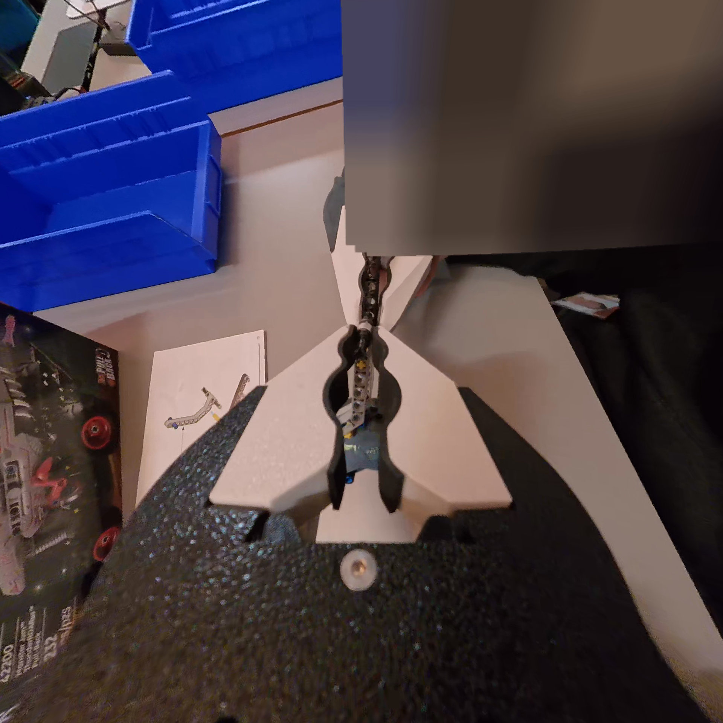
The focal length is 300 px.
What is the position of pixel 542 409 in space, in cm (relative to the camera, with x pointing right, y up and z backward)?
(15.5, -4.1, -25.9)

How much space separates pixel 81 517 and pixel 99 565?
4.1 centimetres

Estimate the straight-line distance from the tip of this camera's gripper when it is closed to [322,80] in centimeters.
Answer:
53.3

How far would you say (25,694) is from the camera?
0.609ft

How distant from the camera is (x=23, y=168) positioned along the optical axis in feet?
1.316

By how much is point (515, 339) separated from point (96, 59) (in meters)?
0.940

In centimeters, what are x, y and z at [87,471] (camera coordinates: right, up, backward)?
(-23.6, -9.5, -26.2)

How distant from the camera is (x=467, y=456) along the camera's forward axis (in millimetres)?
74

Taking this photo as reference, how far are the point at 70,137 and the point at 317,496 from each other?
0.561 metres

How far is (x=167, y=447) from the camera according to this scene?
294 mm

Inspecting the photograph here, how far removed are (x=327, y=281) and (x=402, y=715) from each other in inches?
12.99

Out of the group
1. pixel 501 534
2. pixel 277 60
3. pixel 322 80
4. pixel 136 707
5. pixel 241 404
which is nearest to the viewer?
pixel 136 707

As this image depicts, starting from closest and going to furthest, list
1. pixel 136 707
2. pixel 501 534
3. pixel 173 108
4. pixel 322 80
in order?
pixel 136 707, pixel 501 534, pixel 173 108, pixel 322 80

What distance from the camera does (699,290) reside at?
0.247 m

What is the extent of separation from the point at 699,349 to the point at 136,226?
19.42 inches

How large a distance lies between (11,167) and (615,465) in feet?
2.479

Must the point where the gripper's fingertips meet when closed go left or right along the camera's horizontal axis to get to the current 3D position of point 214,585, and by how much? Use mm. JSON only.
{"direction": "left", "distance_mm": 23}

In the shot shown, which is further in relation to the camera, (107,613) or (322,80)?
(322,80)

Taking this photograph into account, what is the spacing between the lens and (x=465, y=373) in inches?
10.99

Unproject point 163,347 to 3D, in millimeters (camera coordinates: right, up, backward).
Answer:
(-219, 16, -336)

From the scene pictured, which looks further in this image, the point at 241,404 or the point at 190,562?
the point at 241,404

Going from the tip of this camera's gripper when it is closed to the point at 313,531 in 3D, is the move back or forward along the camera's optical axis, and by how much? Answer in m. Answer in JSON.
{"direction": "forward", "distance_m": 0.088}

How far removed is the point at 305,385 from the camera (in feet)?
0.318

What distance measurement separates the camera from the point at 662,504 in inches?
9.78

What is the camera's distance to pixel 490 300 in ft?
0.987

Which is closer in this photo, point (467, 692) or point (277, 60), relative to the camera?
point (467, 692)

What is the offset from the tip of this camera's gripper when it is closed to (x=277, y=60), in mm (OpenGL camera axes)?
(-121, 420, -286)
